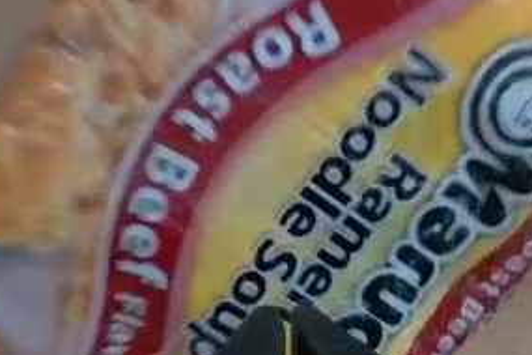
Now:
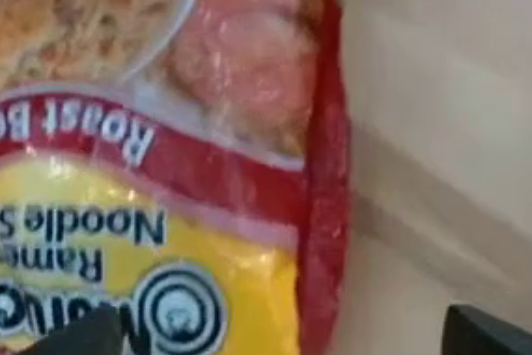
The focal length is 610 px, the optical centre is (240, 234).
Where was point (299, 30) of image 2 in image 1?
out of view
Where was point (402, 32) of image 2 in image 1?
out of view
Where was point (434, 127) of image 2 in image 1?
out of view
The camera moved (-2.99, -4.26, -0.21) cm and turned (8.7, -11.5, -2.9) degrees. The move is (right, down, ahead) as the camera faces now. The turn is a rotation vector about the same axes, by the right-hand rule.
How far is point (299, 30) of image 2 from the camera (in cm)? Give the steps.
In image 1: out of view, so can't triangulate
Estimated depth ~ 14.1 cm
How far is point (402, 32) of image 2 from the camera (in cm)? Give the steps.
In image 1: out of view, so can't triangulate
Estimated depth ~ 16.0 cm
